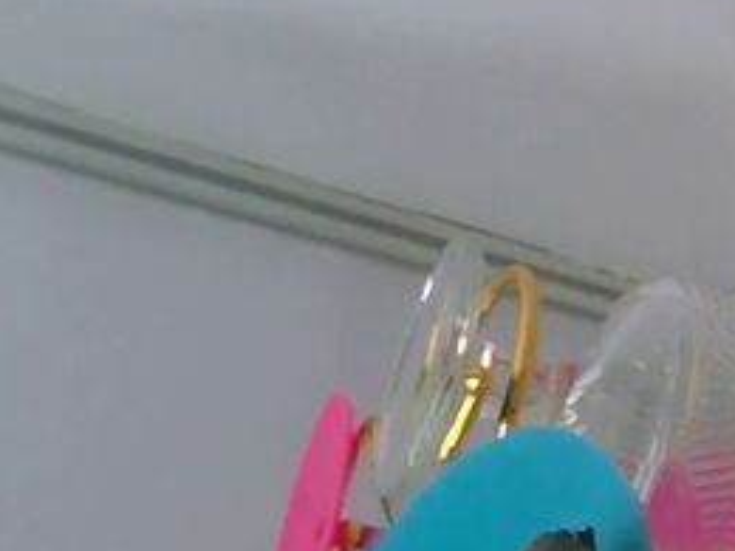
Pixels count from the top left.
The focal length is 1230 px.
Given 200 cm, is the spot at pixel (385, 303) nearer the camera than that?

yes

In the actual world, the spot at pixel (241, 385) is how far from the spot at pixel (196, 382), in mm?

approx. 27 mm

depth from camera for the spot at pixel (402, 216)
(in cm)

approx. 84.5 cm

